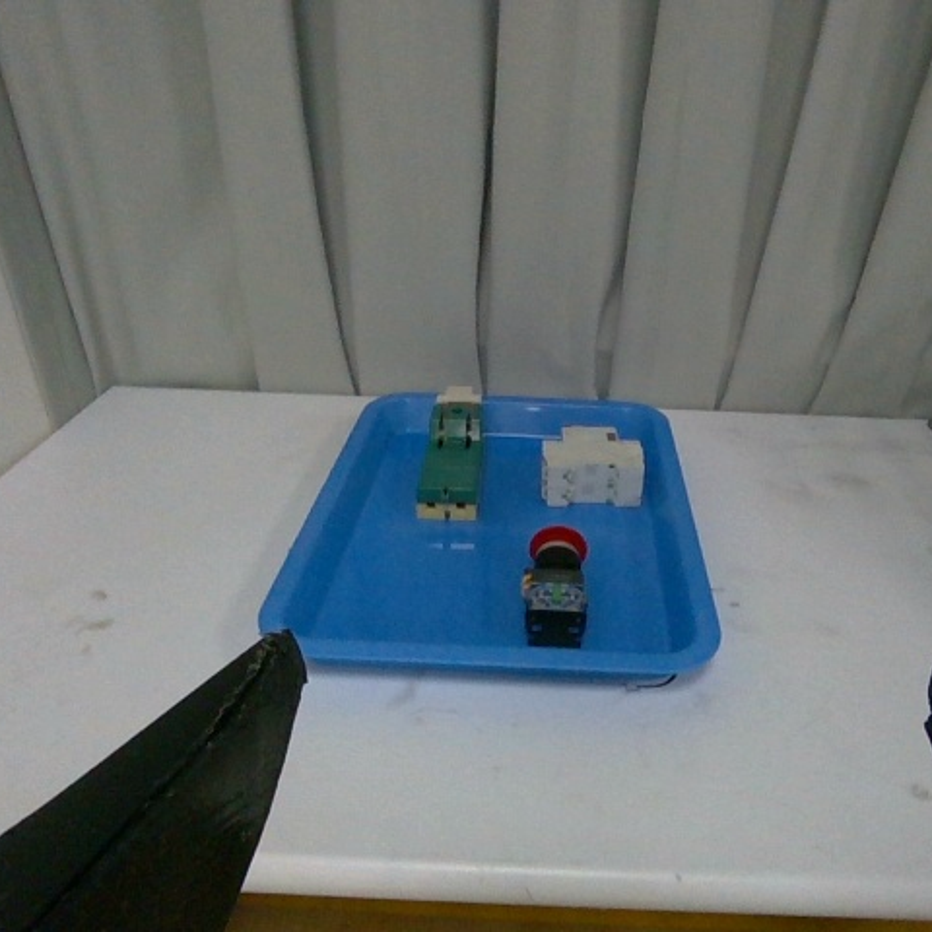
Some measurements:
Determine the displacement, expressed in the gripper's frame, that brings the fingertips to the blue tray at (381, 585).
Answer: left 10.8cm / down 24.7cm / forward 32.9cm
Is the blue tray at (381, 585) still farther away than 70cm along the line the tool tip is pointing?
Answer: no
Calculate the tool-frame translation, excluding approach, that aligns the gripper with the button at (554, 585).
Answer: right 0.4cm / down 21.9cm
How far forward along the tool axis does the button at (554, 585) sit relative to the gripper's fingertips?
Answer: roughly 29.3cm
